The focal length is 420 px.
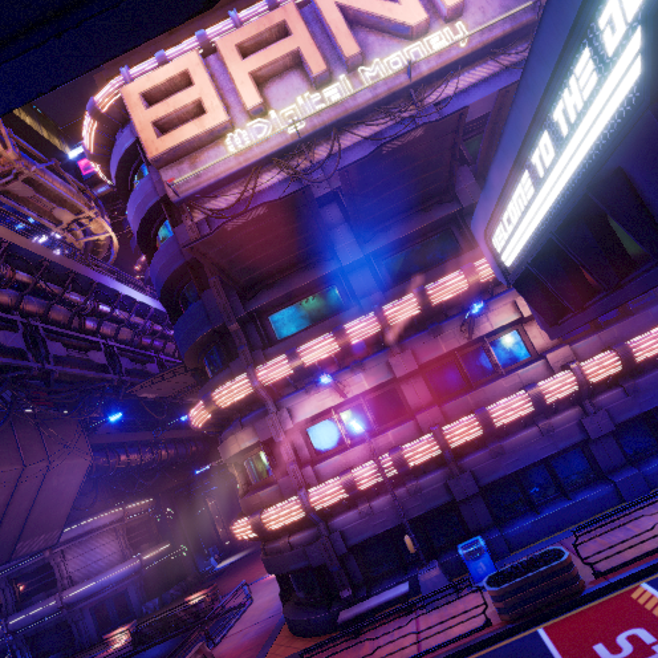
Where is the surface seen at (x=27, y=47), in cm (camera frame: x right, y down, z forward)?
(-101, -94, 159)

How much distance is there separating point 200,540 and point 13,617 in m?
15.5

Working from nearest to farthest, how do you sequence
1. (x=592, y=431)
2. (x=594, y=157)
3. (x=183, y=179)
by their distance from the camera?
(x=594, y=157) → (x=592, y=431) → (x=183, y=179)

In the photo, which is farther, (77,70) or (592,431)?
(592,431)

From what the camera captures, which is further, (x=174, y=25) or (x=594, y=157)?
(x=594, y=157)

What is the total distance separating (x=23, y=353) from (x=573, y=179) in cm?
2199

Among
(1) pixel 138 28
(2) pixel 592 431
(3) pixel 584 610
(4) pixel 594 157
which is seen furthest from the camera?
(2) pixel 592 431

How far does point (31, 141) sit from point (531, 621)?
97.7m

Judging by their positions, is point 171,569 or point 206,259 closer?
point 206,259

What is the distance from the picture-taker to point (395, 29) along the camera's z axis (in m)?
16.6

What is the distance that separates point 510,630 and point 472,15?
66.2 feet

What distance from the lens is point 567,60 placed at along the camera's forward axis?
2504 millimetres

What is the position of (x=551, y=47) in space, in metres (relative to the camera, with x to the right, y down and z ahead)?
(1.31, -1.64, 2.55)

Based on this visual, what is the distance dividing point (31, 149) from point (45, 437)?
14543 millimetres

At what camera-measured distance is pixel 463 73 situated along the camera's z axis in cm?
1693

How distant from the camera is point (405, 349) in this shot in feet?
50.2

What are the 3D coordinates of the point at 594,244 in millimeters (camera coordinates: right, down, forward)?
(1827, -568, 2839)

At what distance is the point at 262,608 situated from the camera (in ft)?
67.7

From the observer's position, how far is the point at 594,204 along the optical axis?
271 cm

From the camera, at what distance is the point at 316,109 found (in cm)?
1680

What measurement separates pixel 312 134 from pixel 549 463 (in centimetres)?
1491

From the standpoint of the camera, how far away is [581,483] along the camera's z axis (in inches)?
544

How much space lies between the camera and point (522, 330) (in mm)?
15250
